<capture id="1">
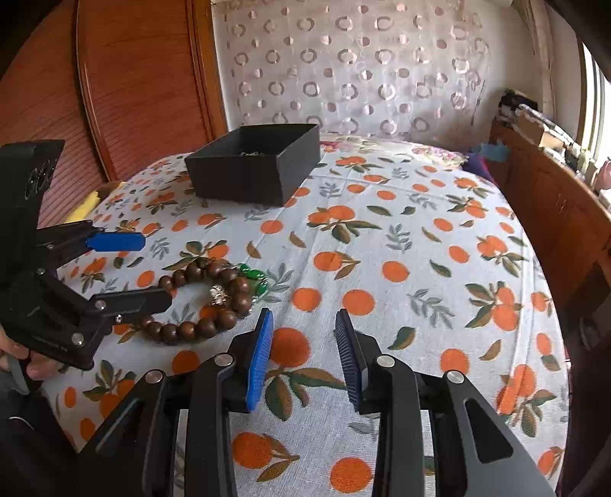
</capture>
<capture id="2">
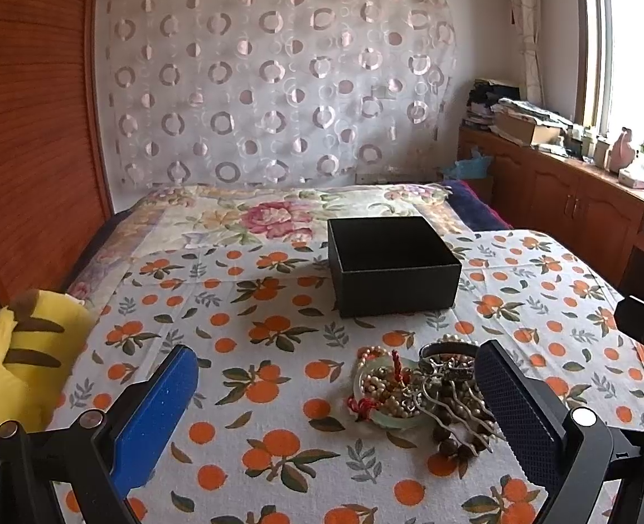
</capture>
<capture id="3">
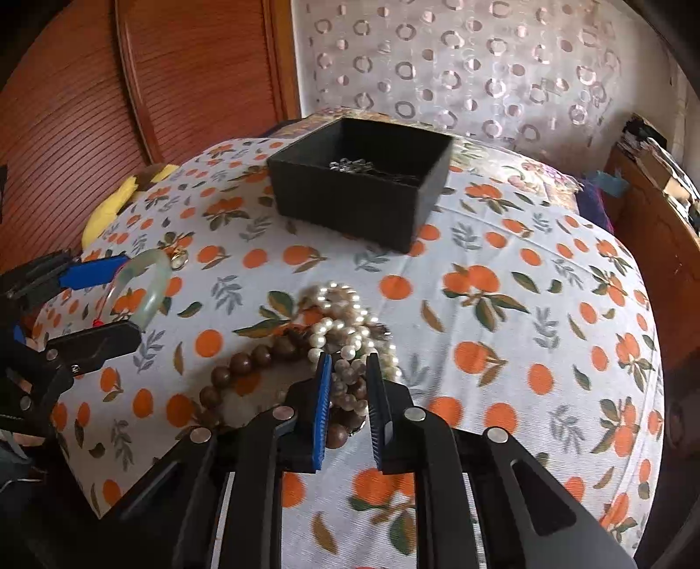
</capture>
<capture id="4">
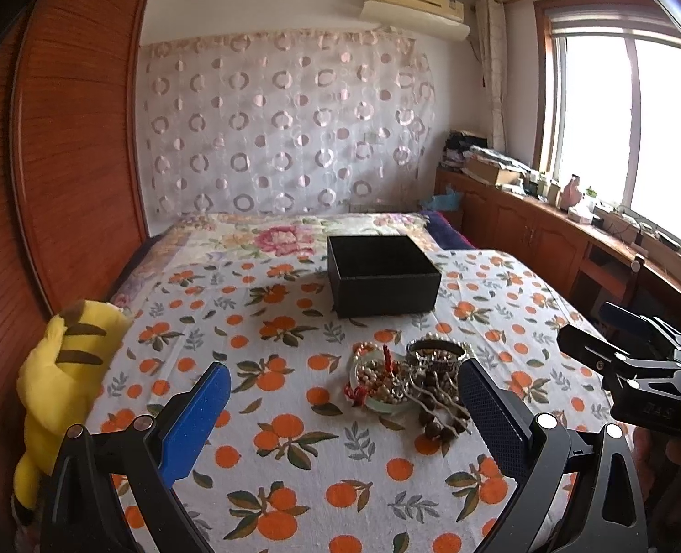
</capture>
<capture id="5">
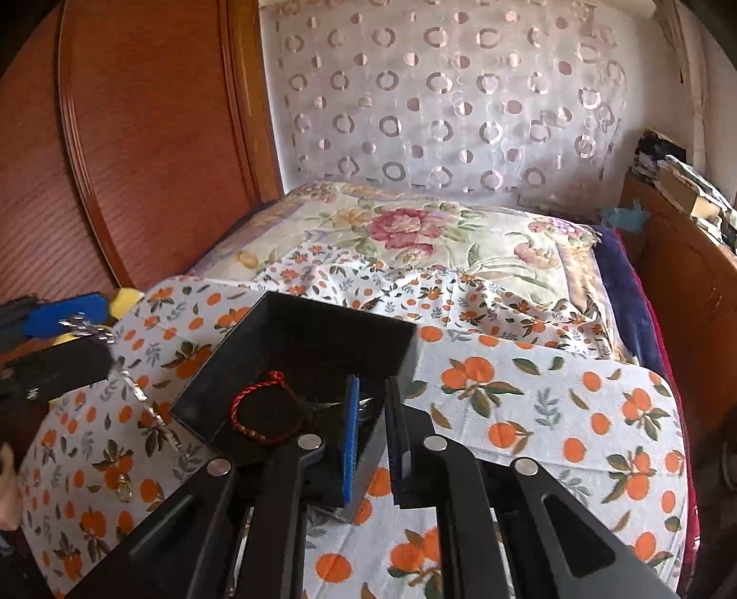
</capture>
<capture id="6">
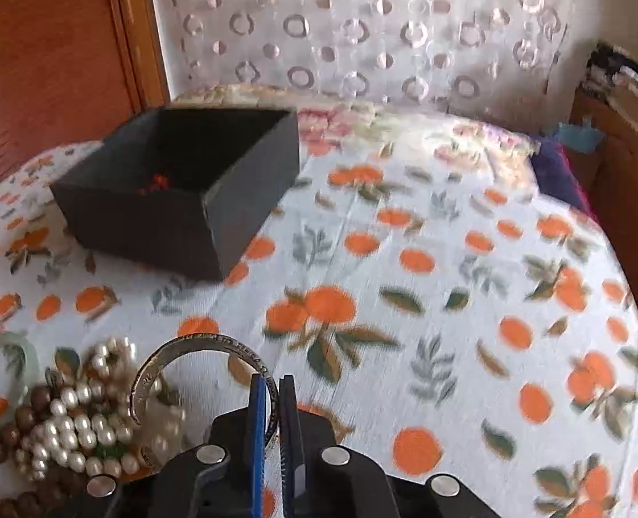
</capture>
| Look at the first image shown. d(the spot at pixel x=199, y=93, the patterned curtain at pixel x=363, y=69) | 128.0 cm |
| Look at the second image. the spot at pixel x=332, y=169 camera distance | 220.2 cm |
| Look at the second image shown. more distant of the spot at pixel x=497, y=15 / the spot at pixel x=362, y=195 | the spot at pixel x=497, y=15 |
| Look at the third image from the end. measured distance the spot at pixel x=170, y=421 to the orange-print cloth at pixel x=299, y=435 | 16.4 cm |
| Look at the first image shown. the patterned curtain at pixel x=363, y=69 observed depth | 139.7 cm |
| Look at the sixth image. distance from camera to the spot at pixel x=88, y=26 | 78.6 cm |
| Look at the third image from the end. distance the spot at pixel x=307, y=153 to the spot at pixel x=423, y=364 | 202.5 cm |
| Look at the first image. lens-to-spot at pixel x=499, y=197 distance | 23.7 cm |
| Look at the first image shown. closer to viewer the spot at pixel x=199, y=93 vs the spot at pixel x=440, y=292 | the spot at pixel x=440, y=292 |
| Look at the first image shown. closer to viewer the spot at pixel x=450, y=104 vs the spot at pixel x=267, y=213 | the spot at pixel x=267, y=213 |
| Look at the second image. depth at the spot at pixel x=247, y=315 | 35.7 cm |
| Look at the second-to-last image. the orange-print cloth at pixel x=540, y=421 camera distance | 17.9 cm |
